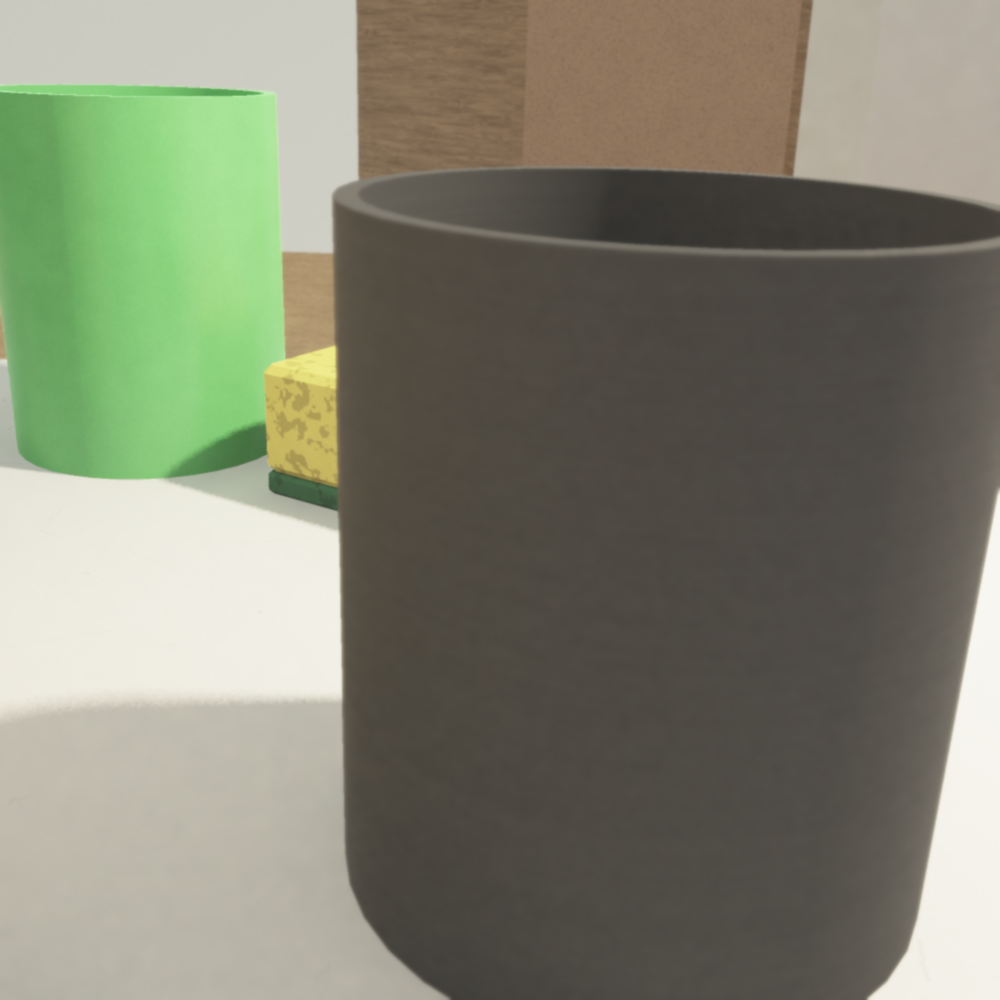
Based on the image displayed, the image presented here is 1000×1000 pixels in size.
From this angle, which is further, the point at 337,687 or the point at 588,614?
the point at 337,687

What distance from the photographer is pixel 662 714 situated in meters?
0.125

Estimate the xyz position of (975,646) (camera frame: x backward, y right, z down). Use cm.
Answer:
(-24.4, 9.7, 3.0)

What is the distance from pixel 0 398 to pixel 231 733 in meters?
0.230

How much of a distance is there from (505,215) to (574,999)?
0.361ft

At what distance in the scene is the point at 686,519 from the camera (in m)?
0.117

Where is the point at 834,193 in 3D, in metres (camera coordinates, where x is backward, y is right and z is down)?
(-0.175, 0.049, -0.045)

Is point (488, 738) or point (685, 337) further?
point (488, 738)

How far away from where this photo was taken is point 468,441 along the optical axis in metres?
0.123

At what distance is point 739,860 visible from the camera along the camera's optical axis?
132mm

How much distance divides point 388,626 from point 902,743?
2.39 inches

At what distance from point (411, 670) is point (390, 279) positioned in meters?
0.045

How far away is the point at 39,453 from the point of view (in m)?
0.327

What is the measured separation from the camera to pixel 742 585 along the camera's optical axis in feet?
0.393

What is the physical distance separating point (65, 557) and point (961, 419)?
8.29 inches

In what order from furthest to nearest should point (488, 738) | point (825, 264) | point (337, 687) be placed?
point (337, 687) → point (488, 738) → point (825, 264)

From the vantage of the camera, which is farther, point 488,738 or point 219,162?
point 219,162

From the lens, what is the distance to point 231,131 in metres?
0.305

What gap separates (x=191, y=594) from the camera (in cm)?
25.6

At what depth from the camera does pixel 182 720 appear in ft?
0.684

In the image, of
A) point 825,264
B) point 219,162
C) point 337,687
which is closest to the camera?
point 825,264

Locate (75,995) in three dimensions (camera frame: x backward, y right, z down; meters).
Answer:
(-0.148, -0.053, 0.062)

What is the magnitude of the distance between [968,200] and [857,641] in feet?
0.219
